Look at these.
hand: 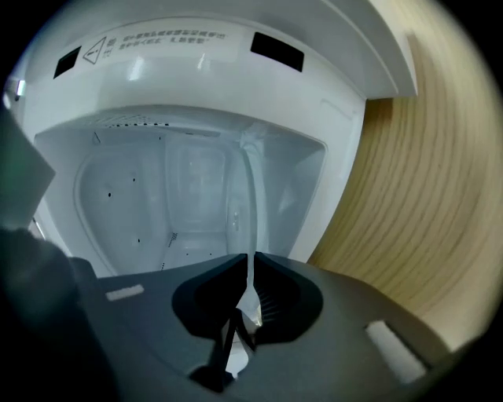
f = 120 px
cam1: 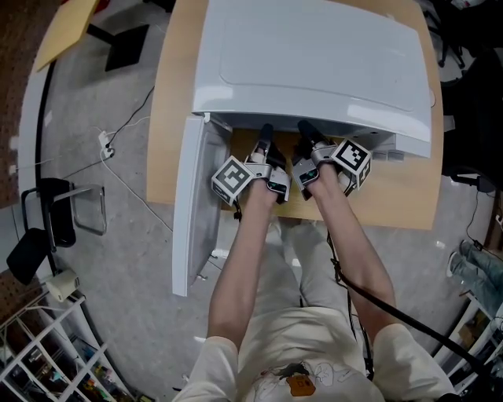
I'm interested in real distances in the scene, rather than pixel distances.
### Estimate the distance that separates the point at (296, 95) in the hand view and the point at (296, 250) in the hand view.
9.7 cm

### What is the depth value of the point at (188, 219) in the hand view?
31.8 cm

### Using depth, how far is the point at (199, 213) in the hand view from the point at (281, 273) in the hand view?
30.1 cm

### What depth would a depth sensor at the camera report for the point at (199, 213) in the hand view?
31.9 cm

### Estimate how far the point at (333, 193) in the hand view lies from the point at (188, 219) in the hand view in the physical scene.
35.2 cm

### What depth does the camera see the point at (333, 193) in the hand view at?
6.1 cm

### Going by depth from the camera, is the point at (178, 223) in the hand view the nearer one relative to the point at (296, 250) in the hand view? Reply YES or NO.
NO

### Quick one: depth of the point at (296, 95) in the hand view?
3.6 cm

